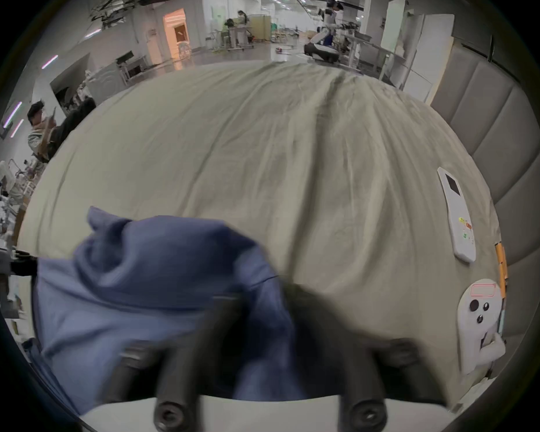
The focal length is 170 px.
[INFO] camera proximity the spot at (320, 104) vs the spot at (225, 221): spot at (225, 221)
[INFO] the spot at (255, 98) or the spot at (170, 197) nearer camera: spot at (170, 197)
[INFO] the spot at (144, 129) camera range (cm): 22.6
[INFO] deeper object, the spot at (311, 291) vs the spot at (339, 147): spot at (339, 147)
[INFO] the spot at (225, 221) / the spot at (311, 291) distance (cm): 9.2
